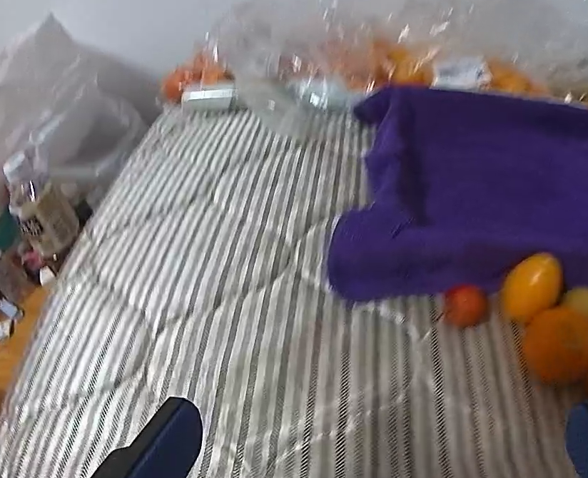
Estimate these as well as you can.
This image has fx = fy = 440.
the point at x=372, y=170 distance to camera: 0.282 metres
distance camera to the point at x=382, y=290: 0.242 metres
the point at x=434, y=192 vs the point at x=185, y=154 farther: the point at x=185, y=154
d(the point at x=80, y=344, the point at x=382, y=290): 0.188 metres
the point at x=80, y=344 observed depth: 0.247 metres
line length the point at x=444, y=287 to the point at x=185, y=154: 0.260 metres
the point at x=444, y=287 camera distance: 0.239 metres
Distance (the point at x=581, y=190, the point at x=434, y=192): 0.126 metres
